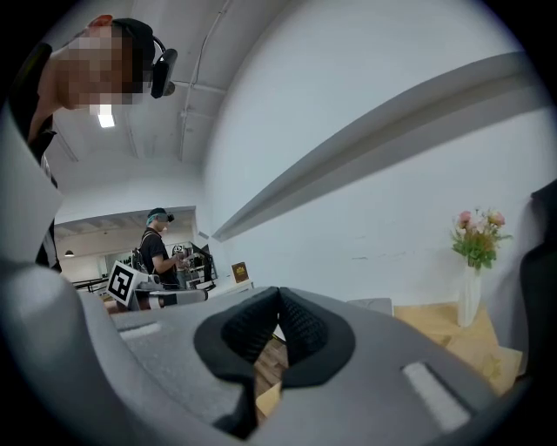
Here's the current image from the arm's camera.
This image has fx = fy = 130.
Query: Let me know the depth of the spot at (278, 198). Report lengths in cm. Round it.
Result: The depth is 101 cm.
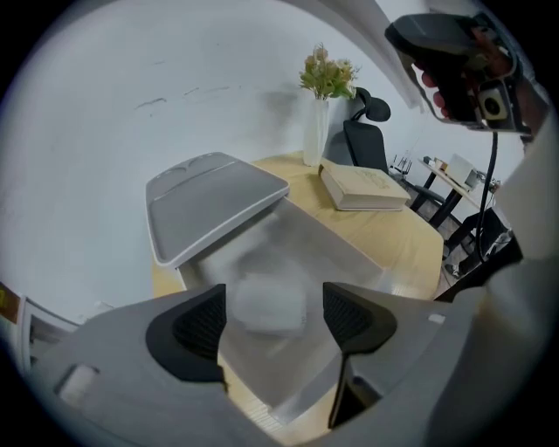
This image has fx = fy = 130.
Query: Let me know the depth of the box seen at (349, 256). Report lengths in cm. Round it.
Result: The depth is 16 cm.
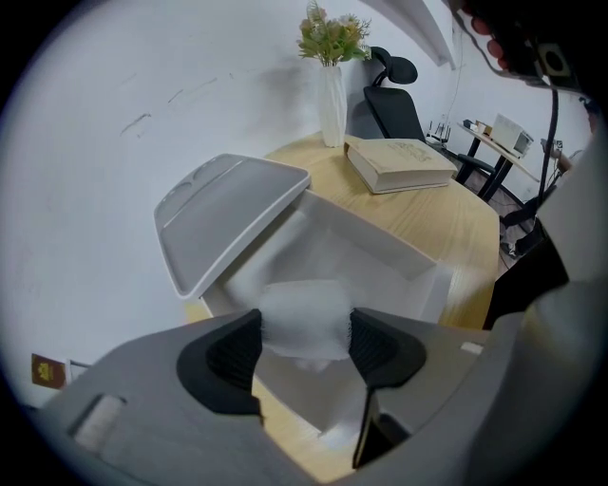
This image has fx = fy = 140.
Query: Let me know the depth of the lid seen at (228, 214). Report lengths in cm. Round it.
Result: The depth is 15 cm.
